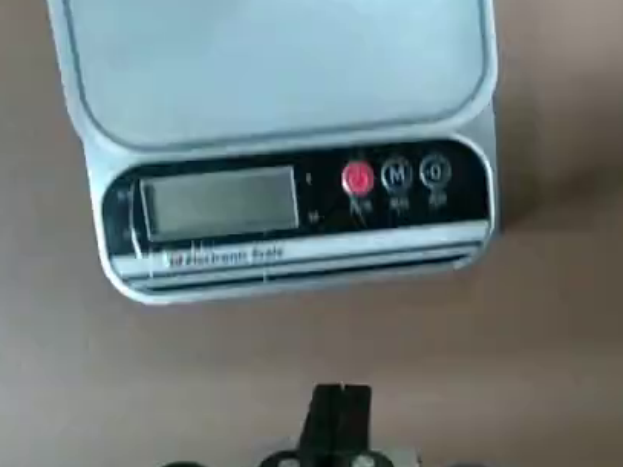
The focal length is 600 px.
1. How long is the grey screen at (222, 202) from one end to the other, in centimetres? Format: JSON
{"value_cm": 5.4}
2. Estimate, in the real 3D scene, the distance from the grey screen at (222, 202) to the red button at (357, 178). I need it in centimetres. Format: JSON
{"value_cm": 5.0}
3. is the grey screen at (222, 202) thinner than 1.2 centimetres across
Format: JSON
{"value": false}
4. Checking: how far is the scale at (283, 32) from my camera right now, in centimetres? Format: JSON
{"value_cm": 19.6}
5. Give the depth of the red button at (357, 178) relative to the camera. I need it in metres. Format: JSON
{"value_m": 0.221}
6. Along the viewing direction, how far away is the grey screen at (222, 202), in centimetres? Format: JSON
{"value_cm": 21.7}
